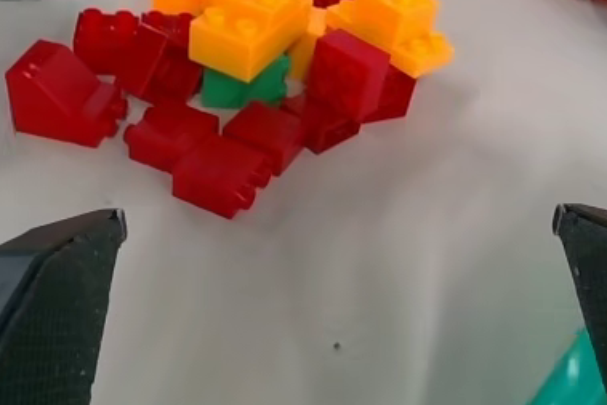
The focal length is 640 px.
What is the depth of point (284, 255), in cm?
24.1
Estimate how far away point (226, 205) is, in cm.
24.6
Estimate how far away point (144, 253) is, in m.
0.230
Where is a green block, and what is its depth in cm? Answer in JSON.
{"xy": [245, 85], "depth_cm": 28.6}
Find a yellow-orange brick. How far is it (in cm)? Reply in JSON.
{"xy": [247, 26], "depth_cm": 26.3}
